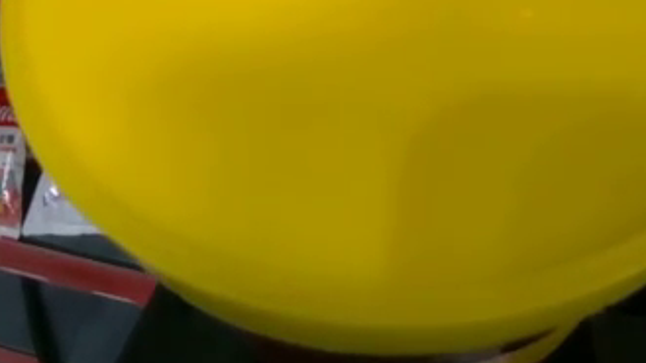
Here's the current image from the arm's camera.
**How far away from the viewer does pixel (105, 334) sit (inches)? Digits only.**
42.0

**What's the distance from my viewpoint to pixel (18, 185) (inches)? Digits only.**
28.2

**Depth of pixel (2, 320) from the viewer (inches)? Digits only.**
42.6

**distance camera pixel (52, 307)
Give it in inches. Digits only.**
43.0

**How far do you reckon pixel (2, 320) is from pixel (18, 185) (inches)? Digits only.**
18.5

